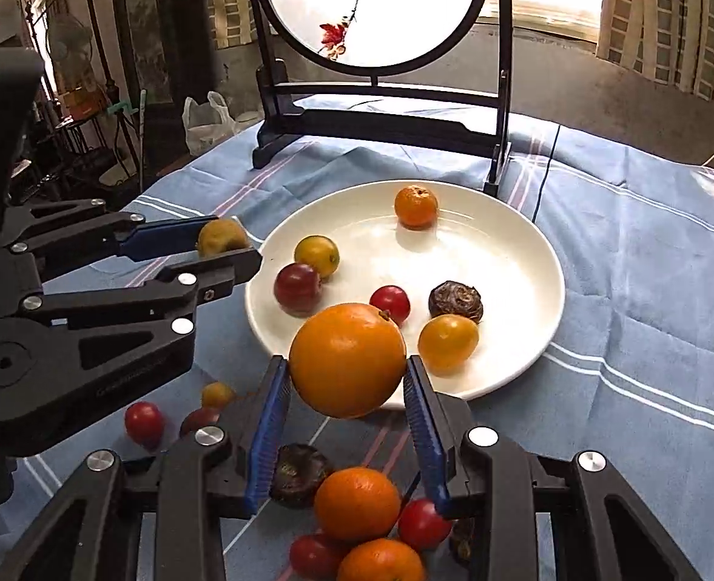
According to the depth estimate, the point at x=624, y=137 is 0.807 m from the camera.
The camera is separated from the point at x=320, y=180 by 0.456 m.
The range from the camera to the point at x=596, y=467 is 0.065 m.
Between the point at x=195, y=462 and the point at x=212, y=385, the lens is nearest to the point at x=195, y=462.
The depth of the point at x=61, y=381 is 0.075 m.
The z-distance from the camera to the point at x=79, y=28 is 1.265 m.
